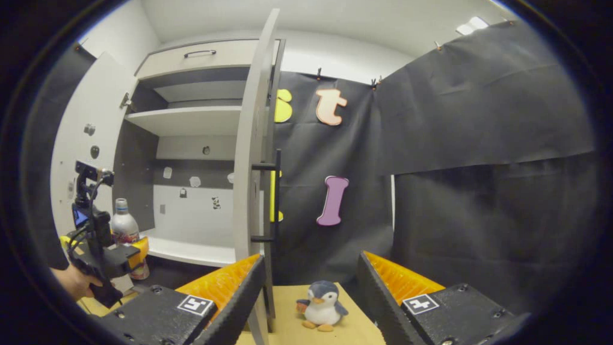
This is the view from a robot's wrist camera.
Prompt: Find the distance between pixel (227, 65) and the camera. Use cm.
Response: 48 cm

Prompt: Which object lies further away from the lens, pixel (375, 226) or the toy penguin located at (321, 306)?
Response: pixel (375, 226)

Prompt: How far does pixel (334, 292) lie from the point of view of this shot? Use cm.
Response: 47 cm

